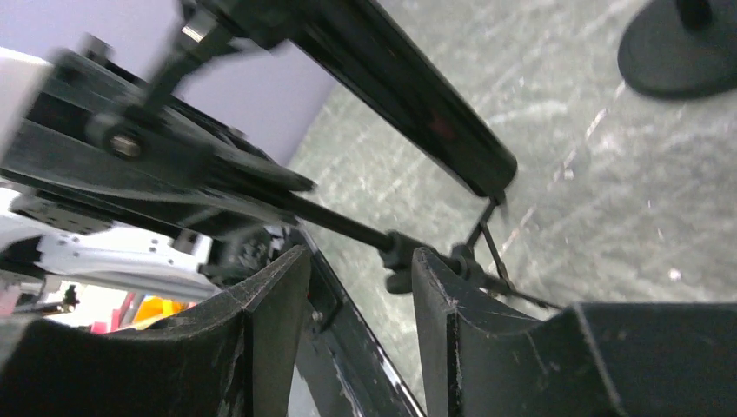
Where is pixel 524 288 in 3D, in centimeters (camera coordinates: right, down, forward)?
(12.9, 7.1, 32.4)

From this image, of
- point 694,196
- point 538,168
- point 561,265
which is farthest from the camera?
point 538,168

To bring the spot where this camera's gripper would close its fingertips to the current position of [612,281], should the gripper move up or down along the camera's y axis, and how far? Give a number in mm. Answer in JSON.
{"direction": "down", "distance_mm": 37}

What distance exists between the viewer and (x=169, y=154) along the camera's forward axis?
0.143 m

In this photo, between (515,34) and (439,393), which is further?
(515,34)

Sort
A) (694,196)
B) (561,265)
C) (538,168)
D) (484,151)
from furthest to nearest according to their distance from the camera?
(538,168) > (561,265) > (694,196) > (484,151)

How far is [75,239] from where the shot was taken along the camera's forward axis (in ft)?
1.462

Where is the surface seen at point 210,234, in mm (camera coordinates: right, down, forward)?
(-95, 16, 216)

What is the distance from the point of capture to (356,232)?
0.209 meters

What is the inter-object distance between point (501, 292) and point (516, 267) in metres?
0.034

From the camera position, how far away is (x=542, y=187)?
1.128ft

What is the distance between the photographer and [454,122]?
0.600 ft

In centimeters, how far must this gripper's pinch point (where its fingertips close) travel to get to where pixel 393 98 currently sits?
6.8

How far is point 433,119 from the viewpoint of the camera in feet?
0.578

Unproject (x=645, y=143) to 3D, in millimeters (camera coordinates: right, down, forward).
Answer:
(212, -50, 293)

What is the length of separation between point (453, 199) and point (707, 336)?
0.388 meters

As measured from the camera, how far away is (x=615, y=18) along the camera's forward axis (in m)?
0.348

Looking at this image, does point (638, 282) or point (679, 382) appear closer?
point (679, 382)

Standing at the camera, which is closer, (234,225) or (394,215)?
(234,225)

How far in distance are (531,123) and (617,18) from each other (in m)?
0.118

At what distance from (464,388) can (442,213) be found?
1.187 feet

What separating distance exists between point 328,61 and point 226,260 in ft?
1.239

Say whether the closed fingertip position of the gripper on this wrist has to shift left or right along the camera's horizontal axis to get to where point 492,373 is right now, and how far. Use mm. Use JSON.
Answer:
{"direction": "right", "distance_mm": 22}

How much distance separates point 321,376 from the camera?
466 millimetres

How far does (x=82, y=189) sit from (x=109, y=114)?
0.183ft

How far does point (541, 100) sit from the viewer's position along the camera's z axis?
0.377 m

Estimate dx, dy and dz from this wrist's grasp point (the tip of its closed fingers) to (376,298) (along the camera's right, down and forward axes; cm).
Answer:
(0.7, 9.0, 30.0)
